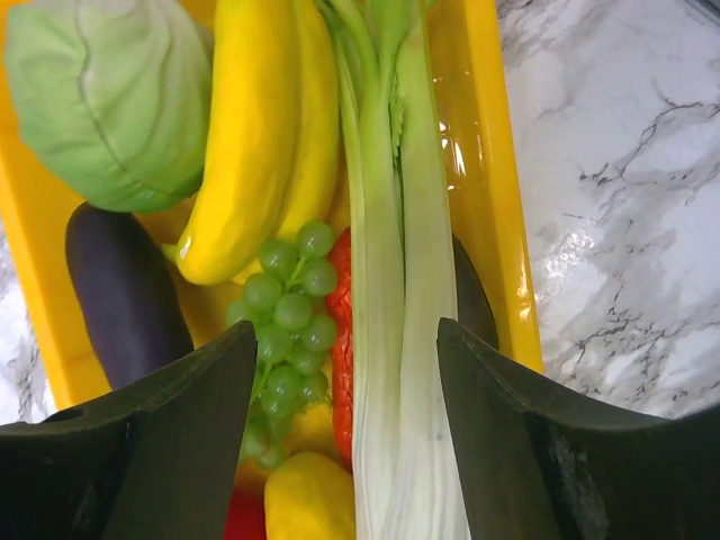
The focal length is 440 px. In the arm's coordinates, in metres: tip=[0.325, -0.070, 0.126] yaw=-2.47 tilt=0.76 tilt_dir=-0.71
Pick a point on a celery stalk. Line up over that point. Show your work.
Celery stalk: pixel (411, 339)
Where the gripper would land: (365, 306)
Offset right in the image ≈ 0.020 m
Offset up in the image ≈ -0.012 m
Image right, in the arm's axes = (cos(yaw), sin(yaw)) = (cos(-2.47), sin(-2.47)) = (-0.783, -0.622)
Image up, in the arm's axes = (-sin(yaw), cos(yaw)) = (0.622, -0.783)
Move = offset right * image right + offset up * image up = 0.020 * (-0.783, -0.622) + (-0.012) * (0.622, -0.783) = (-0.023, -0.003) m
Goal = tip + move = (0.325, -0.070) + (-0.023, -0.003) = (0.302, -0.073) m
Length of the move = sqrt((-0.023)^2 + (-0.003)^2) = 0.023 m
Lined up before the move (within 0.02 m)? 0.023 >= 0.02, so no
